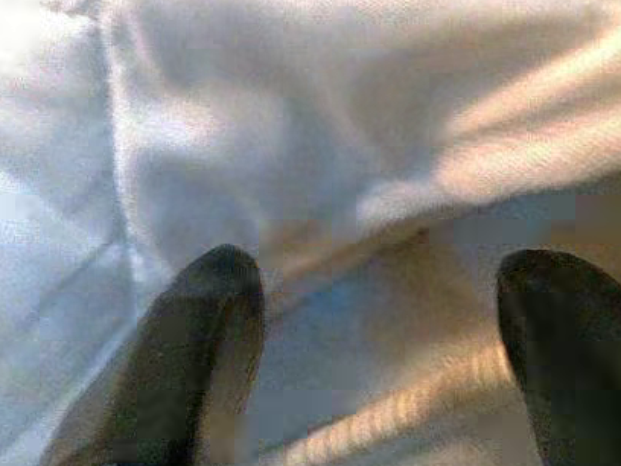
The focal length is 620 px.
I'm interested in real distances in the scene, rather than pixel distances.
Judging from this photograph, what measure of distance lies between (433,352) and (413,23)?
6.8 centimetres

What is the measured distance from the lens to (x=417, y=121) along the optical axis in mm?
85

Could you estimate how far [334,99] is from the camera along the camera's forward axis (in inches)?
3.34

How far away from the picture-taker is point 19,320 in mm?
106

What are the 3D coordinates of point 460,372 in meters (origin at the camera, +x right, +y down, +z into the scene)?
(0.029, 0.027, 0.119)

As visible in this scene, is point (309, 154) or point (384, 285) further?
point (384, 285)

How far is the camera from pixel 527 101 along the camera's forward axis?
0.078m

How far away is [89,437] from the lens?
6.3 cm

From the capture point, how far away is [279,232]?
10.3cm

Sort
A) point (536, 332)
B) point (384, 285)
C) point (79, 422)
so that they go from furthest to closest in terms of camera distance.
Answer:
point (384, 285) → point (536, 332) → point (79, 422)

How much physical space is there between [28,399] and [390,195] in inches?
2.82

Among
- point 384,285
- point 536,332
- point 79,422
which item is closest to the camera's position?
point 79,422

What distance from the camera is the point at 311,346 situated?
12.5 cm

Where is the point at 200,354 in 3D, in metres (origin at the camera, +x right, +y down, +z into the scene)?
(-0.012, 0.014, 0.071)

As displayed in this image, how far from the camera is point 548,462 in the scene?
0.287 ft

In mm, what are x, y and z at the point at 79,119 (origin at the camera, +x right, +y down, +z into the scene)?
(-35, -17, 96)

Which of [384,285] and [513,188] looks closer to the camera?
[513,188]

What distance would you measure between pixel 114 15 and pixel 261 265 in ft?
0.150

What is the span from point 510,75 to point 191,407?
0.055 m

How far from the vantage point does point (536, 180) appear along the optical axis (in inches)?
3.17

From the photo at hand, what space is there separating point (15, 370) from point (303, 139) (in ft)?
0.210

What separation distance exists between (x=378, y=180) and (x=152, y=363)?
1.66 inches
